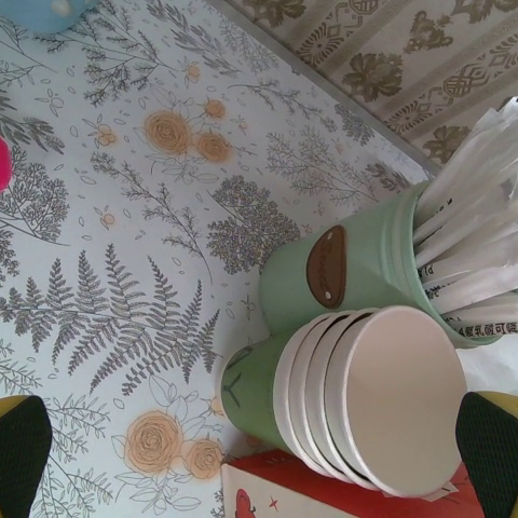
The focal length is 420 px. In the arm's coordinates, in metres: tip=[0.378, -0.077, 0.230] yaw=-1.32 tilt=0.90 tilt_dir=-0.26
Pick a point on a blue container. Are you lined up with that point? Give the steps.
Blue container: at (38, 18)
Where the gripper would land, going straight down: (79, 399)
Error right in the picture ≈ -0.059 m
Error up in the picture ≈ 0.254 m
Picture right, in the arm's axes = (cos(yaw), sin(yaw)) = (cos(-1.32), sin(-1.32)) = (0.248, -0.969)
Picture up, in the arm's axes = (-sin(yaw), cos(yaw)) = (0.969, 0.248)
Move = error right × picture right + error up × picture up = -0.059 × (0.248, -0.969) + 0.254 × (0.969, 0.248) = (0.231, 0.120) m
Goal = tip + move = (0.378, -0.077) + (0.231, 0.120) = (0.609, 0.043) m
Length of the move = √(0.231² + 0.120²) = 0.260 m
Lined up (within 0.02 m)? 0.260 ≥ 0.02, so no
